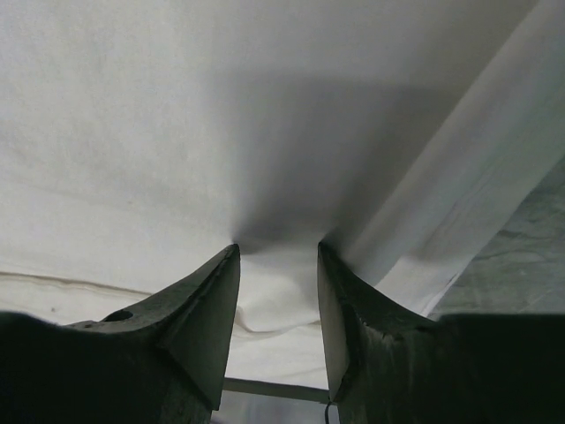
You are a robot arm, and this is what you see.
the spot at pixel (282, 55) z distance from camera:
84 millimeters
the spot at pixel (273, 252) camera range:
145 millimeters
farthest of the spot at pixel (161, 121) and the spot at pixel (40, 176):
The spot at pixel (40, 176)
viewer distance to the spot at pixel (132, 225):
140 millimeters
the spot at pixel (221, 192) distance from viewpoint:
124 millimeters
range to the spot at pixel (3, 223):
150 millimeters
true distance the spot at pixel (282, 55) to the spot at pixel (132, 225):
94 millimeters
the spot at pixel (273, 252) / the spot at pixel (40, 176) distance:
91 millimeters
